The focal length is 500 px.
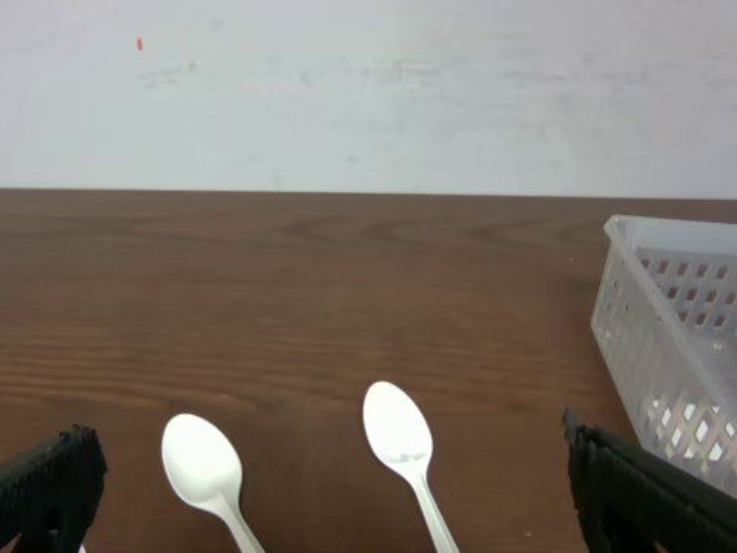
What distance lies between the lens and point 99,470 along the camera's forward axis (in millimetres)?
93

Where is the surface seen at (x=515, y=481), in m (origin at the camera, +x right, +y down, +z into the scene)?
(0.081, 0.115, 0.284)

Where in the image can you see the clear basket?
(719,354)

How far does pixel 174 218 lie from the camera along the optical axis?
1.754 feet

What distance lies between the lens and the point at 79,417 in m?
0.299

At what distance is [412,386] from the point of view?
34.3cm

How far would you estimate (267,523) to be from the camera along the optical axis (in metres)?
0.252

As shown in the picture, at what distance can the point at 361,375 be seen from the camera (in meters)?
0.348

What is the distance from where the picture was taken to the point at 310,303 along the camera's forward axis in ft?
1.363

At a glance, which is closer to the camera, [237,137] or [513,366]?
[513,366]

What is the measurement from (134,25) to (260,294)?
12.41 inches

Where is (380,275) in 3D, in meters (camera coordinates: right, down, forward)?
(0.009, -0.001, 0.459)

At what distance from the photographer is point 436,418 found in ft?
1.048

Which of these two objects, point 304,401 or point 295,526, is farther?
point 304,401

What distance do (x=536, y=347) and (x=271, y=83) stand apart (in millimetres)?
379

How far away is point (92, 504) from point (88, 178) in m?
0.595

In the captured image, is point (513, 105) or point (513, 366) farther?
point (513, 105)

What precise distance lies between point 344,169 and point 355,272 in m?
0.184
